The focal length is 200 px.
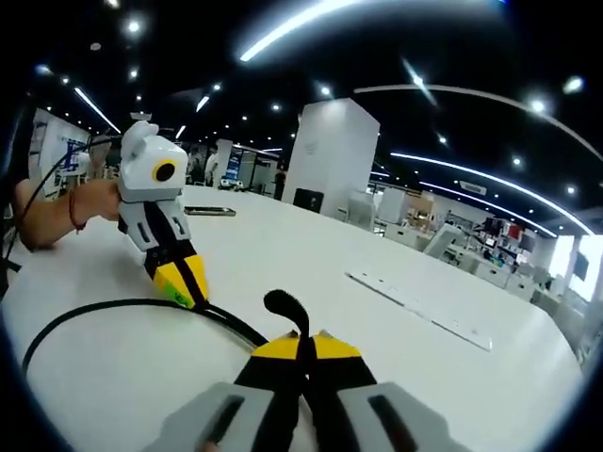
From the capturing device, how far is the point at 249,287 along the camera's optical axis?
235mm

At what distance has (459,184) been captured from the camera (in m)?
4.023

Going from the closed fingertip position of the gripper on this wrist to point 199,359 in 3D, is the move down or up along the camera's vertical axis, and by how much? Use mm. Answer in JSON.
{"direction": "down", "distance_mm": 32}

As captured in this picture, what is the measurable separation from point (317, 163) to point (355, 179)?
0.668m

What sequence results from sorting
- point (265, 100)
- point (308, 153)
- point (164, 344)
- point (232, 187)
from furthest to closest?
point (265, 100) > point (308, 153) > point (232, 187) > point (164, 344)

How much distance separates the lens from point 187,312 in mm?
158

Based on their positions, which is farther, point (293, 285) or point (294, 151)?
point (294, 151)

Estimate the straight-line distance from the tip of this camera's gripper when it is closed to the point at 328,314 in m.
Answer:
0.096

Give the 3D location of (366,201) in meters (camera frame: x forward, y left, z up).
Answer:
(2.367, -0.791, 0.487)

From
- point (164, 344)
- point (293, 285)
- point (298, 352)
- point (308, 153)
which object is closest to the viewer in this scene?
point (298, 352)

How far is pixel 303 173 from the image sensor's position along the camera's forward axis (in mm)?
3040

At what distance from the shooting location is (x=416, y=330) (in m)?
0.205

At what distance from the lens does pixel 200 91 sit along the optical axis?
44.81 inches

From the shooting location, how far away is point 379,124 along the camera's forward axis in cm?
301.0

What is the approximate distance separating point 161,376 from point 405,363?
20.6cm

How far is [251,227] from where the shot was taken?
52.6 centimetres

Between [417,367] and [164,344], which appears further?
[417,367]

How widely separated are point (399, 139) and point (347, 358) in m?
4.759

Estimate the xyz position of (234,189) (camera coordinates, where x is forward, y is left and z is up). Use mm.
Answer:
(1537, 575, 423)

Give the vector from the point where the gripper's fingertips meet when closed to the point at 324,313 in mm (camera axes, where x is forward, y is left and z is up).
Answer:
(91, -13, -28)

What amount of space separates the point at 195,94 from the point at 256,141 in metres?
4.382

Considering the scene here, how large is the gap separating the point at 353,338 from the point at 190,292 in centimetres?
16.6

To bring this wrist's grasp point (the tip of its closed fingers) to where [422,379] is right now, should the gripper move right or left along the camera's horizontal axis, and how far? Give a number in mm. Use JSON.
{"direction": "right", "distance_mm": 98}

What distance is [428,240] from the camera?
185.5 centimetres

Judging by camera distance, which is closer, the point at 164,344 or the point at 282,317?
the point at 164,344

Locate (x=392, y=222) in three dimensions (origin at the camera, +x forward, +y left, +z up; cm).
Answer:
(212.9, -102.4, 21.0)

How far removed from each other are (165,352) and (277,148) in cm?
533.4
